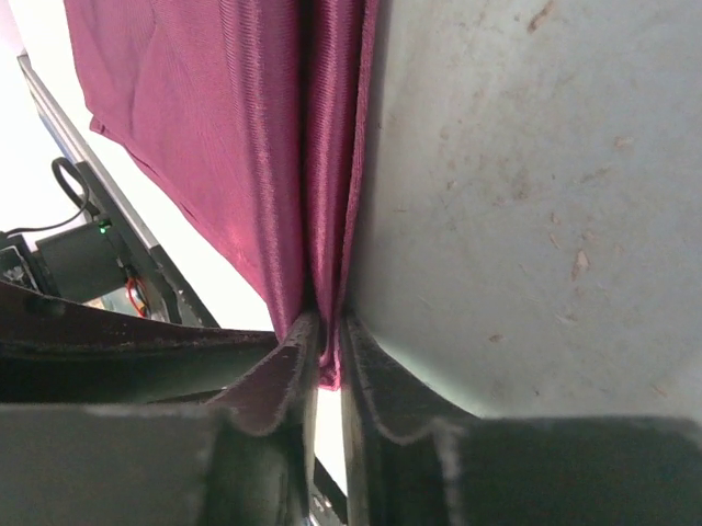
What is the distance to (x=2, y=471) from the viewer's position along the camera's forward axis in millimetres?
30

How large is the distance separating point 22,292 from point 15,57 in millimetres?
575

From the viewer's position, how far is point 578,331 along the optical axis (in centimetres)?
8.5

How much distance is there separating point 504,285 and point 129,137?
0.237 m

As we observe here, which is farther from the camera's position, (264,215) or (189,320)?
(189,320)

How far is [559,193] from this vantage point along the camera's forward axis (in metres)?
0.077

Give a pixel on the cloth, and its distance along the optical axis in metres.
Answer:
[227,143], 0.163 metres

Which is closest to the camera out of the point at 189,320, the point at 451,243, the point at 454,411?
the point at 454,411

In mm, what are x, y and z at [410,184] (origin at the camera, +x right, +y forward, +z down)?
(13, 103, -17)

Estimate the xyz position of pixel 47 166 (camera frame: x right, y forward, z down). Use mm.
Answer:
(-417, 632, -134)

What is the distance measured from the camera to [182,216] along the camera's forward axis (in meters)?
0.254

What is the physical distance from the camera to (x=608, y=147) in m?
0.068

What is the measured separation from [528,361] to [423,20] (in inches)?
2.70

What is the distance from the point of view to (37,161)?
0.621 m

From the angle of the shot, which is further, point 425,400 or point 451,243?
point 451,243

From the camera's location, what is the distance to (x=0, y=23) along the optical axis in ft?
1.641

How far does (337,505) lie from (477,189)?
20.9 cm

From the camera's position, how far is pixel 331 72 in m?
0.101
